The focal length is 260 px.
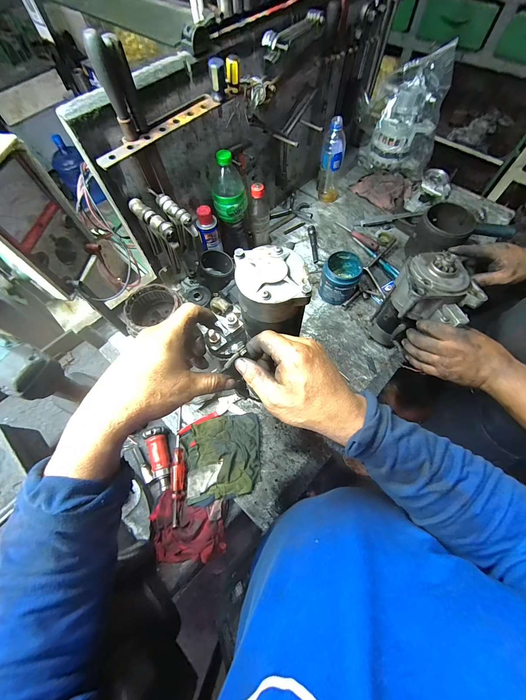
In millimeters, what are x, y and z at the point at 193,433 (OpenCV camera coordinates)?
(-146, 177, 554)

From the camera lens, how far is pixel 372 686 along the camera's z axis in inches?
6.22

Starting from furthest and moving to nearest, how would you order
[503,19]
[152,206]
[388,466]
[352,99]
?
1. [503,19]
2. [352,99]
3. [152,206]
4. [388,466]

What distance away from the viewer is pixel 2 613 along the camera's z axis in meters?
0.187

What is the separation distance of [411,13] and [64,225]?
5.457 ft

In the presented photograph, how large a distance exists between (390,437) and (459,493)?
0.088 m

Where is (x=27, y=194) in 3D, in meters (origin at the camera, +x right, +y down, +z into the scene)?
(-0.319, -0.210, 0.354)

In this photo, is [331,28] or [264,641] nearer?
[264,641]

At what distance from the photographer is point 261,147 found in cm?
64.5

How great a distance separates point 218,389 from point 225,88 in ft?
1.752

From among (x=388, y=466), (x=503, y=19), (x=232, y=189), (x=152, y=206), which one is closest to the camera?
(x=388, y=466)

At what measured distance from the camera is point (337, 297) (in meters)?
0.662

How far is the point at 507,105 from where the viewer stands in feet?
3.967

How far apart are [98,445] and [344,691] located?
23.3 centimetres

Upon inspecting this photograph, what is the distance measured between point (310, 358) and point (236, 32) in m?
0.602

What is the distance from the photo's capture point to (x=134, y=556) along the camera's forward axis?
436 mm

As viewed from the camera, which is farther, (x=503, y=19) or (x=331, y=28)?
(x=503, y=19)

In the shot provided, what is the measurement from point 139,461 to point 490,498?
0.576m

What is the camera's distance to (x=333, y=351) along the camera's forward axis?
0.629 meters

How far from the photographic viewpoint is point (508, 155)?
3.949 ft

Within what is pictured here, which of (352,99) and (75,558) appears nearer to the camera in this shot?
(75,558)

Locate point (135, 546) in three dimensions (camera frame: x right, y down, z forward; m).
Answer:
(-0.216, 0.334, 0.444)

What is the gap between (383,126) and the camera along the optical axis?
0.772m
